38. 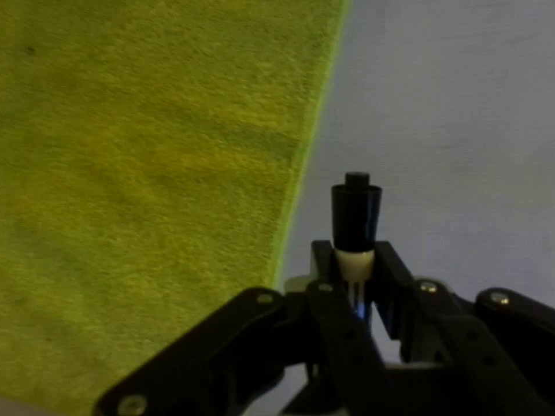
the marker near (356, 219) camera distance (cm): 15.2
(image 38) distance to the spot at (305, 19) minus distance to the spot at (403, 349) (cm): 8.6
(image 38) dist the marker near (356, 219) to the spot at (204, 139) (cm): 11.9
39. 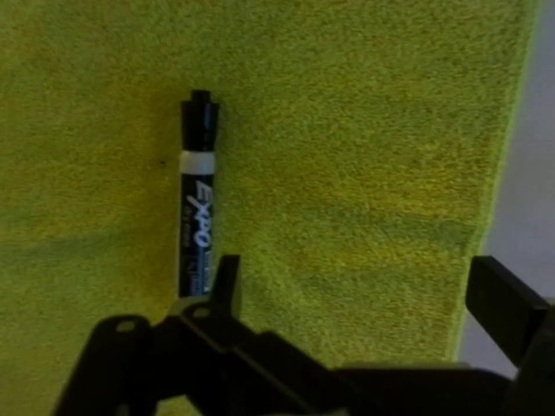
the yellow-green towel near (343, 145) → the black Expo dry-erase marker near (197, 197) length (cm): 7.6
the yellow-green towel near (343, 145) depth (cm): 20.6
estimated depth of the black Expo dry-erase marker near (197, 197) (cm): 21.0
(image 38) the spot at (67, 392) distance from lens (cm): 29.1
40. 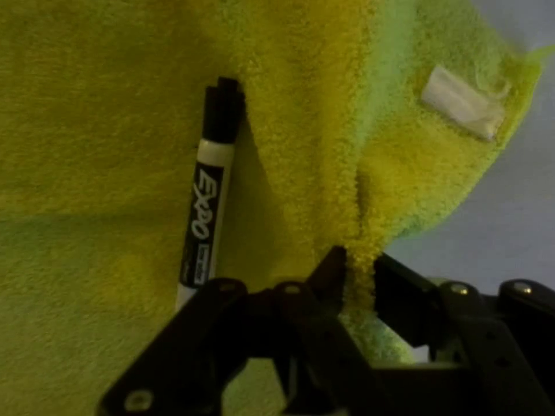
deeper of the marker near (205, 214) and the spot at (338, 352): marker near (205, 214)
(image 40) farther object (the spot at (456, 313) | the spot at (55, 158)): spot at (55, 158)
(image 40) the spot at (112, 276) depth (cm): 23.9
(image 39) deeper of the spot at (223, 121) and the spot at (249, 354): spot at (223, 121)
